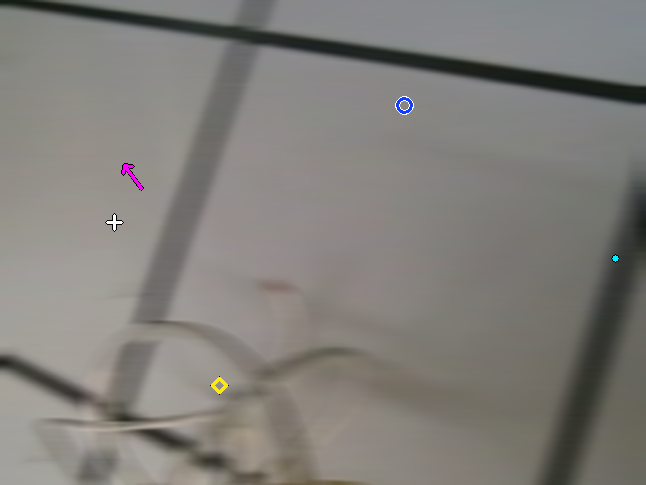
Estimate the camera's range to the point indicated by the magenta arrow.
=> The point indicated by the magenta arrow sits about 8 inches away.
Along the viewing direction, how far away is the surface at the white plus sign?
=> Depth: 7 inches.
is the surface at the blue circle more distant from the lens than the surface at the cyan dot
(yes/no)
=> Yes.
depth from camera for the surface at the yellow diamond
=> Close to 7 inches.
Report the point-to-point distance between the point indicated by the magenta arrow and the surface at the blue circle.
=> About 3 inches, straight-line.
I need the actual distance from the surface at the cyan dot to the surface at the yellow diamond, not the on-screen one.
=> Roughly 3 inches.
